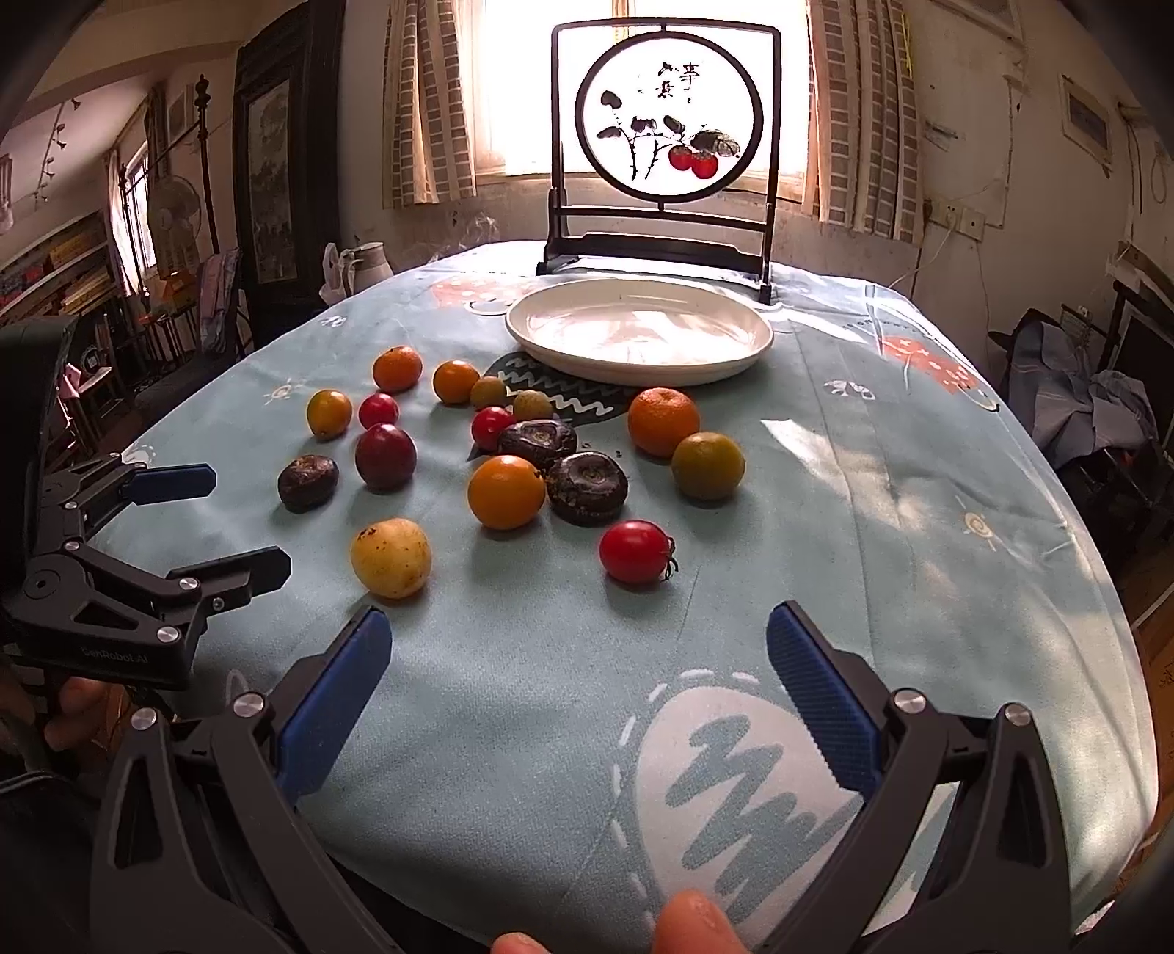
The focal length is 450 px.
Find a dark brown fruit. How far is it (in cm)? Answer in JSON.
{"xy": [585, 485], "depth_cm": 23.6}
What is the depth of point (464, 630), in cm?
18.0
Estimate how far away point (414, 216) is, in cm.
133.8
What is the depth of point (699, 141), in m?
0.511
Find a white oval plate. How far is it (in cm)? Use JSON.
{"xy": [642, 332], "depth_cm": 44.0}
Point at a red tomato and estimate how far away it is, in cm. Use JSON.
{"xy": [633, 548], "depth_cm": 19.4}
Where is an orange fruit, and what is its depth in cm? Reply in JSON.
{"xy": [507, 492], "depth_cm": 21.8}
